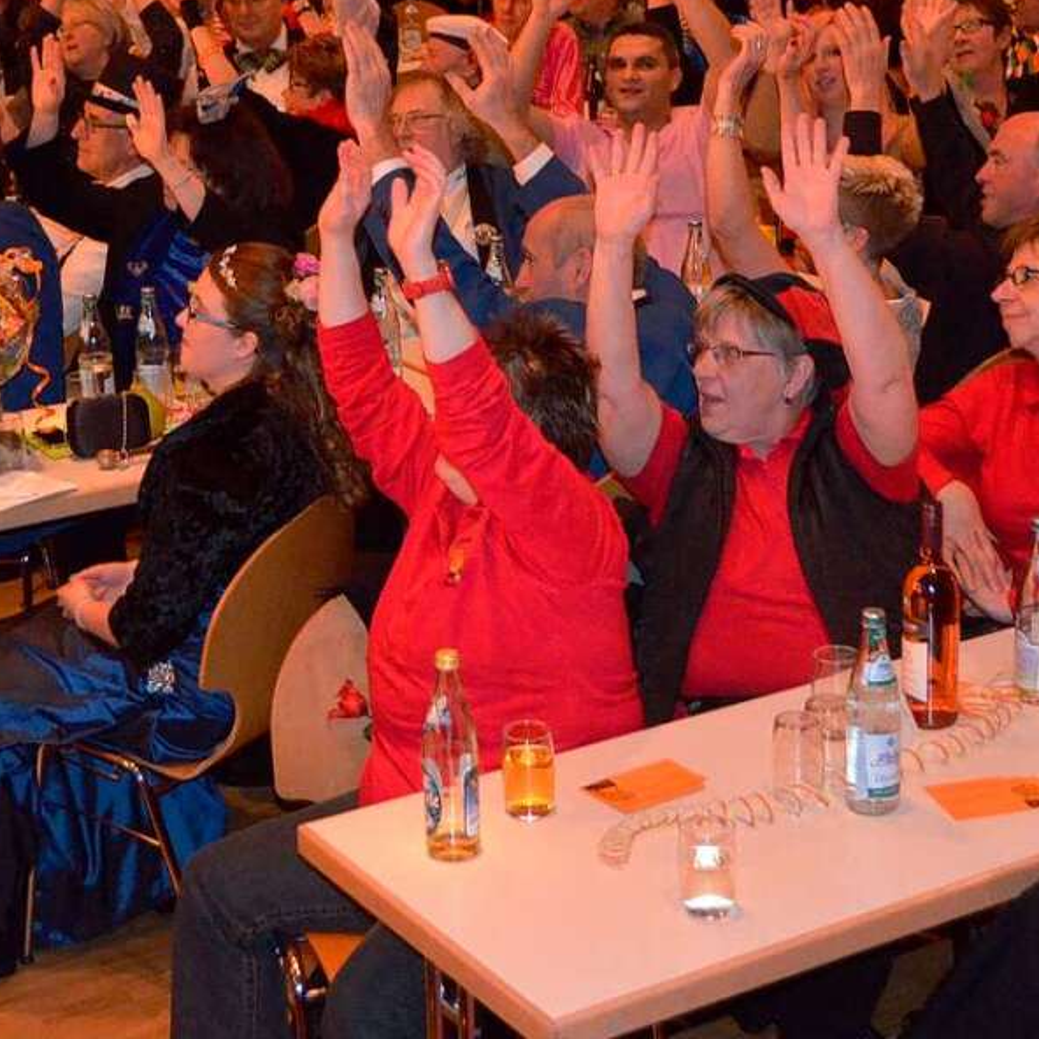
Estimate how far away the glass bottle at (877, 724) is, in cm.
279.7
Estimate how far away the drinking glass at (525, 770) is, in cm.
279.7
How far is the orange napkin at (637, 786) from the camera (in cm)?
286.7
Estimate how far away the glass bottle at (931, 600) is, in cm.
308.8
